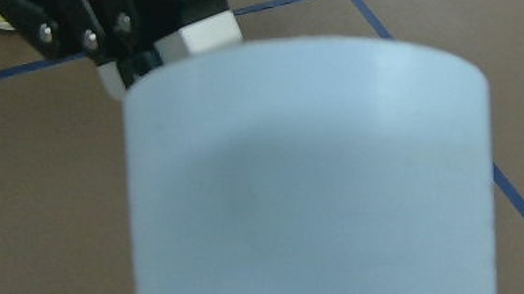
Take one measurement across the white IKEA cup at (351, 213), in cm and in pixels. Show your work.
Physical span ≈ 7.3 cm
Edges: (131, 218), (491, 210)
Span in pixels = √((491 - 131)² + (218 - 210)²) = 360 px
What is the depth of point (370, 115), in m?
0.111
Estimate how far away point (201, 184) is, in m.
0.113
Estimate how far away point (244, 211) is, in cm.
11.0
